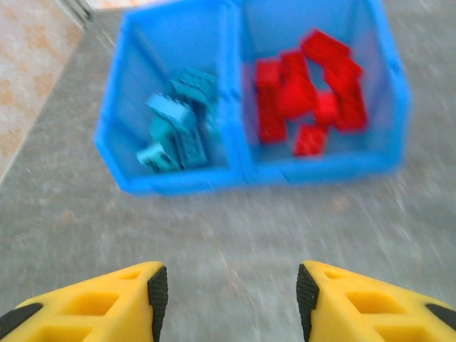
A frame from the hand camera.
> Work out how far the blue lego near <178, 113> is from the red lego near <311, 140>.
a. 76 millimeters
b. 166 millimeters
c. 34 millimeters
b.
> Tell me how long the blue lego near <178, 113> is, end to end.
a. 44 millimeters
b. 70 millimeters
b.
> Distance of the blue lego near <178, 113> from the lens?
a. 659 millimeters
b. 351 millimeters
b.
